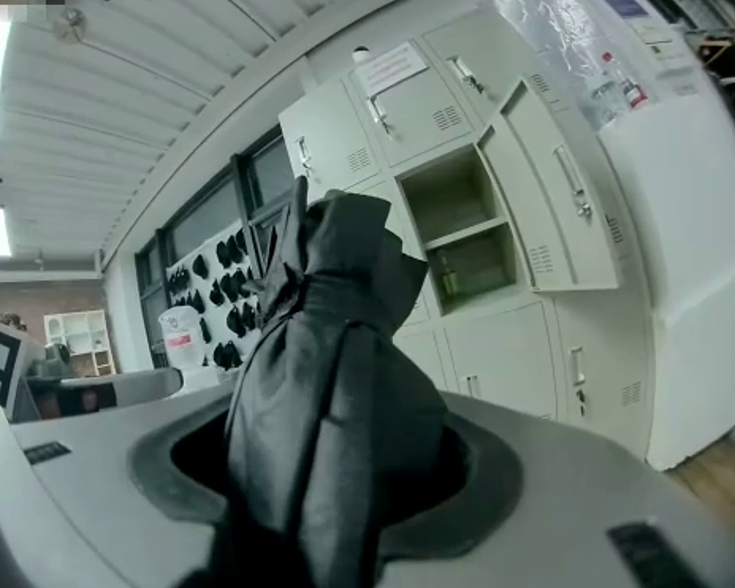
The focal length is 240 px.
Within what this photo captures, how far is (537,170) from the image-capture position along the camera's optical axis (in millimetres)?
423

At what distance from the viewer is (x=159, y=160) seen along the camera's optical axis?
1.613 metres

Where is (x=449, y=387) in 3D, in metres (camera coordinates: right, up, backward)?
(0.233, -0.264, -0.662)

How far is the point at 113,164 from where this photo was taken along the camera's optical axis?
4.289 ft

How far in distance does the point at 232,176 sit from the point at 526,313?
7.864 ft

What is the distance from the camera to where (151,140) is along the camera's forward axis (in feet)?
4.461

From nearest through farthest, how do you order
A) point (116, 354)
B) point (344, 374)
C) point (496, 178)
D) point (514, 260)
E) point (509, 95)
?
point (344, 374), point (509, 95), point (496, 178), point (514, 260), point (116, 354)

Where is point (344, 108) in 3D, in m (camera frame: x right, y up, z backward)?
(-0.058, 0.623, -0.668)

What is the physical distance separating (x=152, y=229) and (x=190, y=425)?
3.471 m

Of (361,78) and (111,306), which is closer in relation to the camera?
(361,78)

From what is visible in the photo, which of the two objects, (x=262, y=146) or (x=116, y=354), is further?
(x=116, y=354)

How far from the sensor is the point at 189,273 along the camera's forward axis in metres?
2.091

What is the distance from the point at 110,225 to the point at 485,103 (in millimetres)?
4040

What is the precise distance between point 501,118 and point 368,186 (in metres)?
0.397

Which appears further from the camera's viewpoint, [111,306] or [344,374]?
[111,306]

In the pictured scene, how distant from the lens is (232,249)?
182.0 centimetres

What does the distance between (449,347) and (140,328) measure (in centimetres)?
363.6

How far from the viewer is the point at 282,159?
168.5 cm

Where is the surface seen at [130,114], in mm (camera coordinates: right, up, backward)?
(-1854, 1416, -1018)

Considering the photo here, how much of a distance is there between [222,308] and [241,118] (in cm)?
165.4

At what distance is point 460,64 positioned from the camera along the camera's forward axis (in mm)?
530

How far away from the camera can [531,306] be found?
1.881 feet

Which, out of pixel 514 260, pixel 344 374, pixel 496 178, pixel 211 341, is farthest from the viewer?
pixel 211 341
